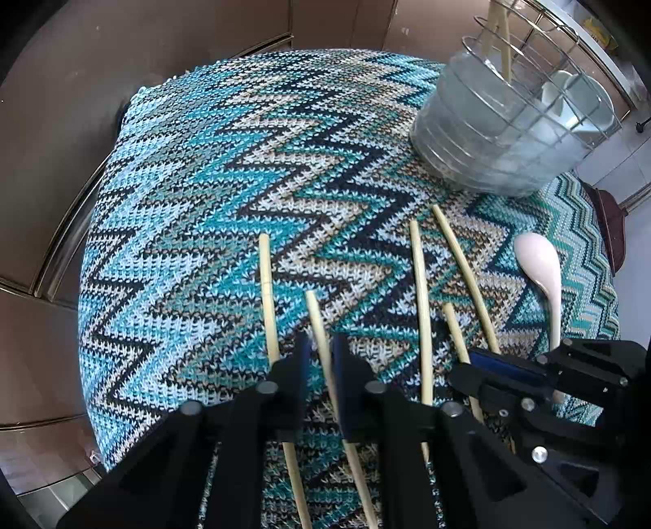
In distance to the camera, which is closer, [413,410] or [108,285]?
[413,410]

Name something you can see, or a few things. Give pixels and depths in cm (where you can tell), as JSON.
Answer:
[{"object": "wire utensil basket", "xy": [513, 134]}, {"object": "zigzag-knit cloth", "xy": [212, 171], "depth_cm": 14.7}]

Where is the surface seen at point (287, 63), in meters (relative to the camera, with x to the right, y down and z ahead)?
(-0.035, -0.214, 0.185)

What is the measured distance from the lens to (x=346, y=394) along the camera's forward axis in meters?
0.080

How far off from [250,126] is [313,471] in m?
0.229

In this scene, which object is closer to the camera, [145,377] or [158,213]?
[145,377]

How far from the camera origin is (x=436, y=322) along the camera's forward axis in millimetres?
132

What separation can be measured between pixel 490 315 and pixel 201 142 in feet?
0.780

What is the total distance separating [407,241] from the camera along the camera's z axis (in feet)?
0.469

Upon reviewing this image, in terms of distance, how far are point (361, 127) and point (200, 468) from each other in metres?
0.214

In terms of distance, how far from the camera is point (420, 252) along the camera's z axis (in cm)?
13.7

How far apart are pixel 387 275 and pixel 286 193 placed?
77 millimetres

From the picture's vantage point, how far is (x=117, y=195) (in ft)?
0.450

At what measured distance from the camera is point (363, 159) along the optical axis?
0.514 feet

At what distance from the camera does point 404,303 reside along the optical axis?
0.437 ft

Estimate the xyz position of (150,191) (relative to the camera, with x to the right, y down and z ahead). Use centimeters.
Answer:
(-12.1, -5.8, 13.9)

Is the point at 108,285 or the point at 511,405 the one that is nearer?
the point at 511,405

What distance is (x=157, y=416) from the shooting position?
0.339 ft
